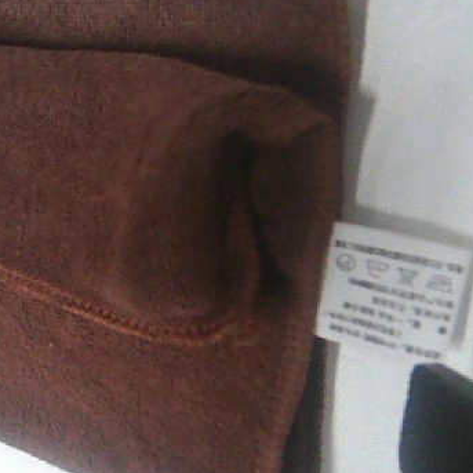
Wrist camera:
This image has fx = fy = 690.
Input: if the hand moves 0.014 m straight ahead, does it still fall short of the small white tag at (400, 290)
Answer yes or no.
Output: Yes
Input: With a tolerance of 0.03 m, is the gripper pointed at the small white tag at (400, 290)? Answer yes or no.
Output: No
